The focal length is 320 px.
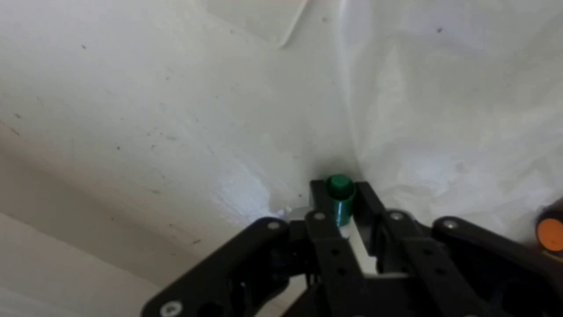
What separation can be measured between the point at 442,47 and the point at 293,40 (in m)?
0.059

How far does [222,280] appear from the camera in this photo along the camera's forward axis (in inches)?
3.61

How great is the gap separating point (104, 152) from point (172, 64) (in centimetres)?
5.6

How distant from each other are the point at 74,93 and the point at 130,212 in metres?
0.071

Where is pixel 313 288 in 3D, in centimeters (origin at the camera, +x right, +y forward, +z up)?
(0.9, 9.2, -3.7)

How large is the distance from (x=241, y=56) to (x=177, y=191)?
0.080 metres

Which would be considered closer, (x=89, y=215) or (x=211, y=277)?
(x=211, y=277)

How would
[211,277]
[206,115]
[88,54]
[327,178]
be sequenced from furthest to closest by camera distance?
[327,178] > [206,115] > [88,54] > [211,277]

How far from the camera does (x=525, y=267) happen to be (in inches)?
3.80

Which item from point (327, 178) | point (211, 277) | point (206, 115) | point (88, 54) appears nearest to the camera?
point (211, 277)

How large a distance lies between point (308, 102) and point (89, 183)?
114 mm

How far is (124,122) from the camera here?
0.139m

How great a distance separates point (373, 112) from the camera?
0.145 metres

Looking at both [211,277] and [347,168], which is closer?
[211,277]

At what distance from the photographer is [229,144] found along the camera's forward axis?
152 mm

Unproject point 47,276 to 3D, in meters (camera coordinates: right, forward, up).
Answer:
(-0.116, 0.159, -0.057)

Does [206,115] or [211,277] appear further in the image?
[206,115]

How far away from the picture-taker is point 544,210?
0.212 m

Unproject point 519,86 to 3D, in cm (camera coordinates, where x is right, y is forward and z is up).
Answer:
(10.1, 13.9, 3.2)

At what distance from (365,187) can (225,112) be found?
0.075 m

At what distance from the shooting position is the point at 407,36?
123 millimetres

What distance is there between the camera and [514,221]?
0.705 feet

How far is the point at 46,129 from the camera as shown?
0.137 meters
